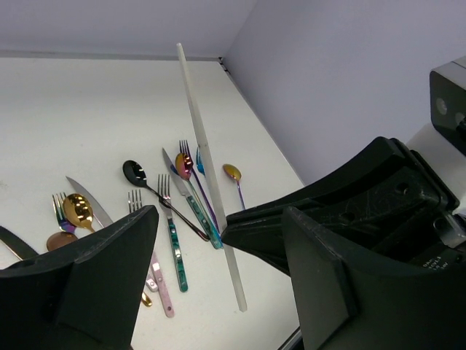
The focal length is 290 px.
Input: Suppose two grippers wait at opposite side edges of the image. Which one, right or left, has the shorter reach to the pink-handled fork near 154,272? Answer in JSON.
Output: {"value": "left"}
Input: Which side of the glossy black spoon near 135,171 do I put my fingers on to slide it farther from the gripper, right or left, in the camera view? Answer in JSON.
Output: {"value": "right"}
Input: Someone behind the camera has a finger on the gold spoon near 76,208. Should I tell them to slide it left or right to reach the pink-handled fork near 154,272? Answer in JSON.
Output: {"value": "right"}
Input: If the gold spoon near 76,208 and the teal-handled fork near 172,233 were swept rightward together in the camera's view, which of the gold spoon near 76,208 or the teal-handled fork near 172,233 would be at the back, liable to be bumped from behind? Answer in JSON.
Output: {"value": "the gold spoon"}
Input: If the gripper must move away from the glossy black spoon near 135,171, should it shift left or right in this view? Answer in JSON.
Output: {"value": "right"}
